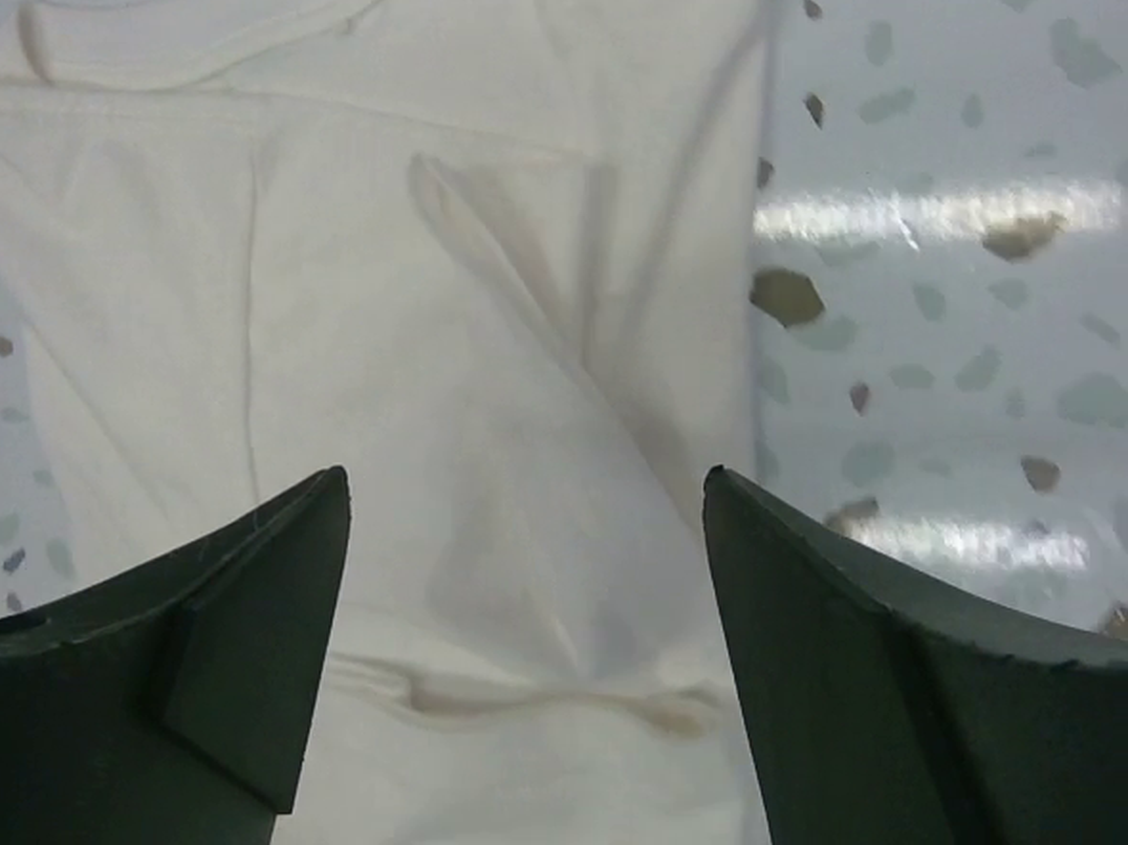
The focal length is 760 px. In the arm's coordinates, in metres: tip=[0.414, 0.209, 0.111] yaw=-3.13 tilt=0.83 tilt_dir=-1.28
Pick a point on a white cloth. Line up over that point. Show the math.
White cloth: at (390, 203)
Where the gripper would land: (614, 429)
Gap right in the image ≈ -0.074 m
Gap up in the image ≈ 0.073 m
Image right, in the arm's axes = (cos(yaw), sin(yaw)) = (cos(-3.13), sin(-3.13)) = (-1.000, -0.012)
Image up, in the arm's axes = (-sin(yaw), cos(yaw)) = (0.012, -1.000)
Move = gap right × image right + gap up × image up = -0.074 × (-1.000, -0.012) + 0.073 × (0.012, -1.000) = (0.075, -0.072) m
Goal = tip + move = (0.414, 0.209) + (0.075, -0.072) = (0.489, 0.137) m
Distance to move = √(0.075² + (-0.072)²) = 0.104 m
Lined up already (within 0.02 m)? 0.104 ≥ 0.02, so no
